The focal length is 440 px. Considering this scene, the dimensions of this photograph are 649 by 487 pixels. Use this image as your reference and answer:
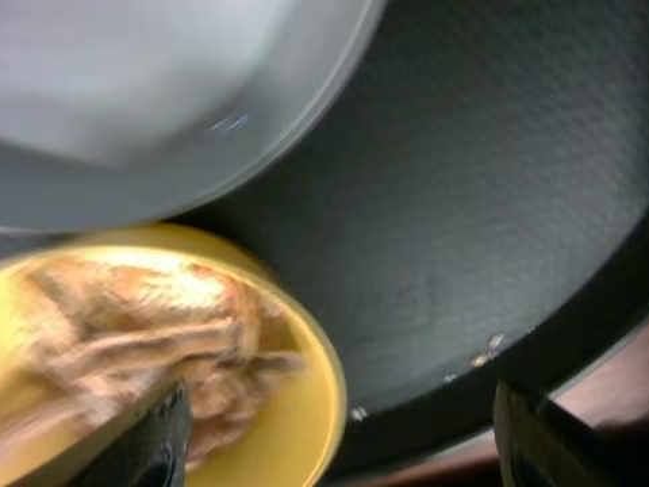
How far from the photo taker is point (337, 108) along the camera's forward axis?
0.484 feet

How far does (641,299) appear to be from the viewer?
18.7 cm

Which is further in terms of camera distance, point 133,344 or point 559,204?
point 559,204

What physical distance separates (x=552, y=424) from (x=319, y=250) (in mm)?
109

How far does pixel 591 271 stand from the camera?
0.19m

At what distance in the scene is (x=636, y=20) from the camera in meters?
0.15

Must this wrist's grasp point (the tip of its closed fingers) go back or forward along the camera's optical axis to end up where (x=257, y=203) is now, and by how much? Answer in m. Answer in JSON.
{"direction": "forward", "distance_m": 0.062}

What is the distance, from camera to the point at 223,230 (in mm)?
159

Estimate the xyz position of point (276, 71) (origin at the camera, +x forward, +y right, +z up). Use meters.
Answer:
(0.139, -0.015, 0.054)

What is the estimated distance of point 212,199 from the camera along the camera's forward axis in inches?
6.07

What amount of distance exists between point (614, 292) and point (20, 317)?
0.773ft

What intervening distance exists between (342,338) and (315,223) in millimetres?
54

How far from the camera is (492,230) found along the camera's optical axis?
0.577 ft

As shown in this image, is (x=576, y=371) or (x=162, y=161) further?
(x=576, y=371)

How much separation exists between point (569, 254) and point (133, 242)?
6.80 inches

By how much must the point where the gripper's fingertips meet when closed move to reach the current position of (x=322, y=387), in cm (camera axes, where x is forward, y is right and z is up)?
(5.3, -0.4, -1.5)

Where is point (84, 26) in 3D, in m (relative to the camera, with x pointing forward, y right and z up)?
(0.127, -0.068, 0.062)

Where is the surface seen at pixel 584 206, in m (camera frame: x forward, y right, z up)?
(0.178, 0.109, 0.016)

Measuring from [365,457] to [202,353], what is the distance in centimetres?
10.0

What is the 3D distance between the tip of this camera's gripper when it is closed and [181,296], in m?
0.08

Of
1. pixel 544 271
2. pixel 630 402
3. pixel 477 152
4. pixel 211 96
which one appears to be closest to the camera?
pixel 211 96

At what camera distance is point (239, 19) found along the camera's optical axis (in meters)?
0.13

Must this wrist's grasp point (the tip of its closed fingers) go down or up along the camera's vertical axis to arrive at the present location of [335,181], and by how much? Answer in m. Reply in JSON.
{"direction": "up", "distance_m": 0.056}

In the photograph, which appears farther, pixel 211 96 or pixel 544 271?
pixel 544 271

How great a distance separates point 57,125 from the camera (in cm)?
13.7

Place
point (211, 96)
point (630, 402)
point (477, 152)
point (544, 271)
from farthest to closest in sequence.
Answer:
point (630, 402)
point (544, 271)
point (477, 152)
point (211, 96)

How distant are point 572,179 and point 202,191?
14.3 cm
